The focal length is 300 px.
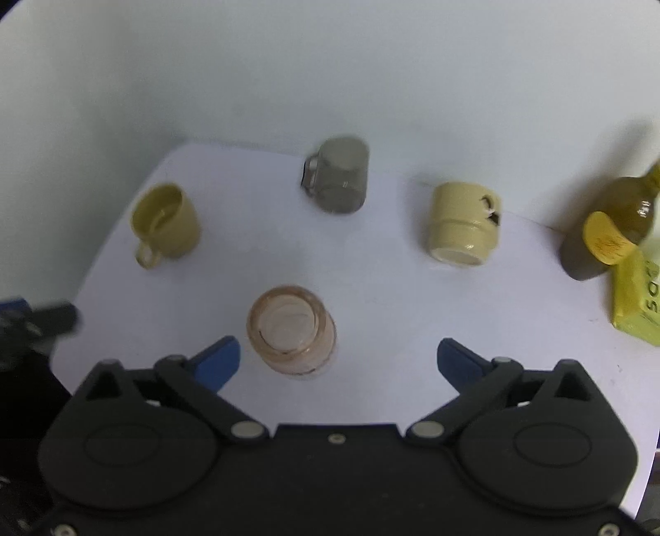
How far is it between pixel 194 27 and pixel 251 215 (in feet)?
0.97

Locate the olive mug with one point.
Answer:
[165, 223]

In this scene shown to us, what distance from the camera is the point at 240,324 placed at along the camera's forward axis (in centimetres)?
34.2

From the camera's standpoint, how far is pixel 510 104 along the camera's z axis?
265 mm

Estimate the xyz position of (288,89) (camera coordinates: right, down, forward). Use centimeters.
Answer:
(-6.7, -23.0, 35.9)

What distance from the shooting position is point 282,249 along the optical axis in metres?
0.39

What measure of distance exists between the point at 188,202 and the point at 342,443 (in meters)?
0.37

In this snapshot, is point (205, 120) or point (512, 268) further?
point (205, 120)

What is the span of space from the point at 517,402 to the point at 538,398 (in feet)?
0.06

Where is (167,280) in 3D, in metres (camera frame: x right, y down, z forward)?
(-0.234, 0.026, 0.373)

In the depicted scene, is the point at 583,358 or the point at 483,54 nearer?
the point at 483,54

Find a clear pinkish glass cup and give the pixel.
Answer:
[292,330]

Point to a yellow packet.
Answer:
[637,297]

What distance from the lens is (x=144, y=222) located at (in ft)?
1.18

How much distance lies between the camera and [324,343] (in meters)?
0.25

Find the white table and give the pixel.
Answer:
(371, 289)

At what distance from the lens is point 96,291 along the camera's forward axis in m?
0.37

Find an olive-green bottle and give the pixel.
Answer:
(610,231)

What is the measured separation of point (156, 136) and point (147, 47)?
0.764 feet

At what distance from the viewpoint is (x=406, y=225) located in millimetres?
396

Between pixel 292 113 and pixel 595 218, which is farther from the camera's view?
pixel 292 113

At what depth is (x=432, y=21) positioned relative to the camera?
221 millimetres
